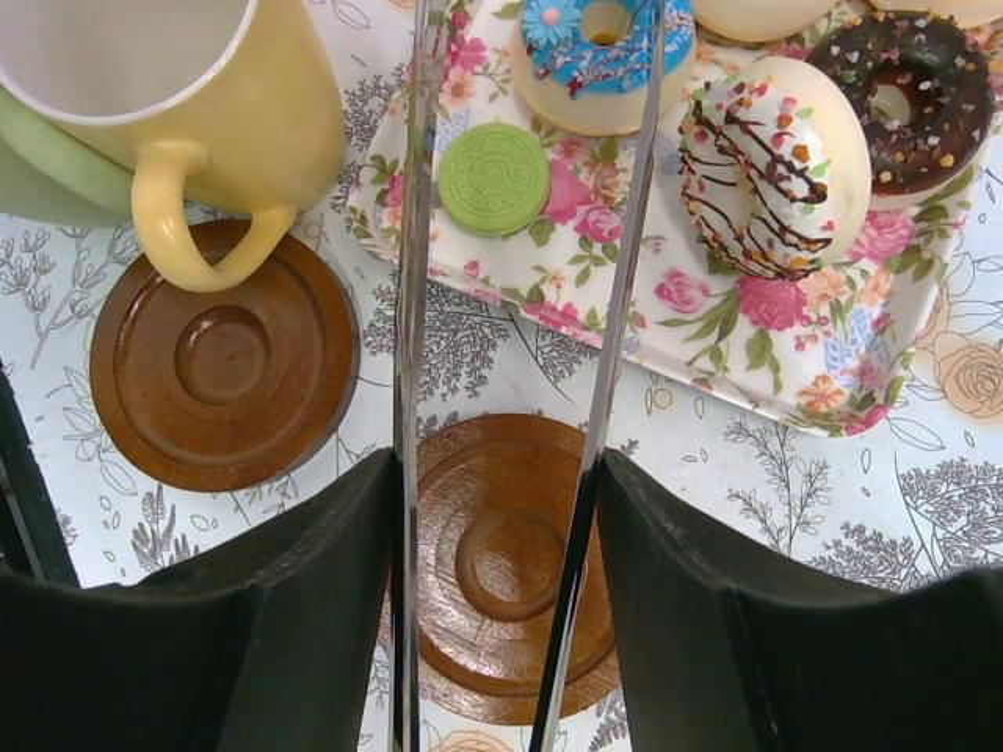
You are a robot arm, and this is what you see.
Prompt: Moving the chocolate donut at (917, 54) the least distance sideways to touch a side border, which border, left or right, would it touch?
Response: right

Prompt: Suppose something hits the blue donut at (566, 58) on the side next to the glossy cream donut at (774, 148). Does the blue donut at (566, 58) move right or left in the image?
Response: left

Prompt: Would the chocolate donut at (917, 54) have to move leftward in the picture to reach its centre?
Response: yes

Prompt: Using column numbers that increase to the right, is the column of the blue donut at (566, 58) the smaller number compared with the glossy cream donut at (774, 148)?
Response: yes

